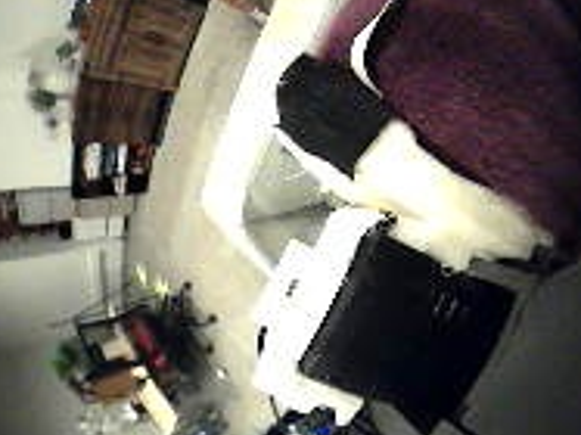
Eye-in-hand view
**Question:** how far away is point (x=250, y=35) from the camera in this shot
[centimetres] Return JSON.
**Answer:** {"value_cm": 123.0}

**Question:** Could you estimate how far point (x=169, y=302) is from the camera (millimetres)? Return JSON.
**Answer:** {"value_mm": 2251}

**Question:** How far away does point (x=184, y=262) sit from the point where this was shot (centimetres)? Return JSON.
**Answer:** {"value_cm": 204.7}

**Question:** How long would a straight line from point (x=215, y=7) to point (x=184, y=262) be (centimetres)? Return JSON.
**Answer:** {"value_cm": 224.3}

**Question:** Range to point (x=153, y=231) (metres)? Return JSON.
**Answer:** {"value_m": 2.347}

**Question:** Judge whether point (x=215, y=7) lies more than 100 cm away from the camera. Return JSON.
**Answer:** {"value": true}

